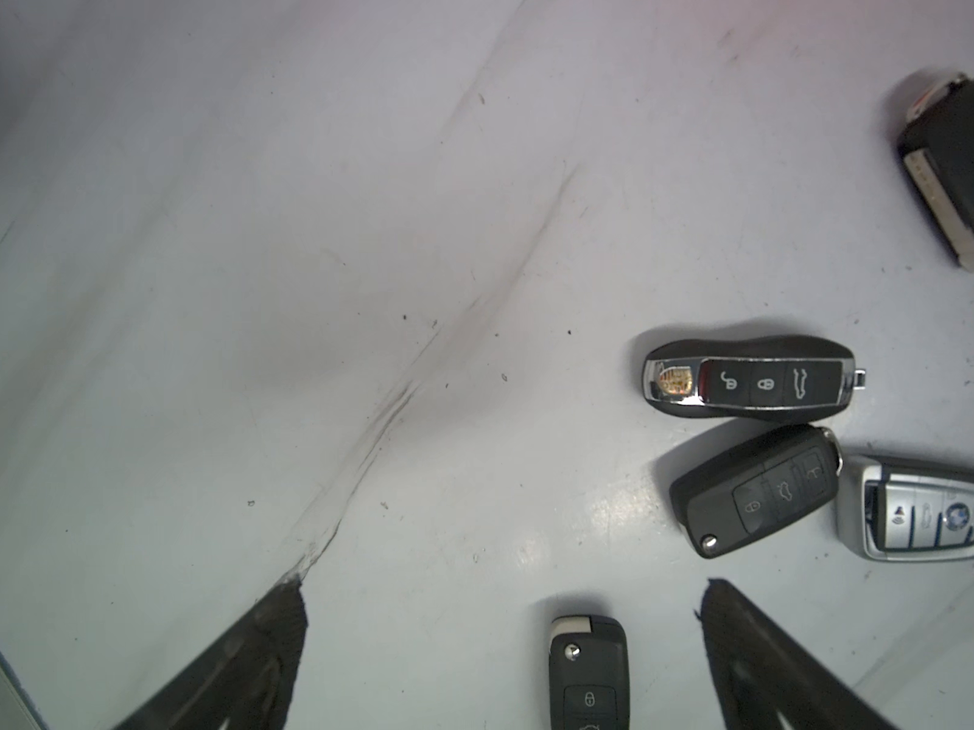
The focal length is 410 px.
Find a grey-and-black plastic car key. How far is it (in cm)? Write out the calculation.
Pixel: (587, 640)
Edge pixels: (549, 672), (628, 672)
Span in pixels = 628 - 549 = 79 px
True span ~ 3.2 cm
Distance = focal length * true span / span in pixels = 410 * 3.2 / 79 = 16.6 cm
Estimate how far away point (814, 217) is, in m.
0.161
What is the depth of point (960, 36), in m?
0.154
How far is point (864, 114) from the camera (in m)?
0.156
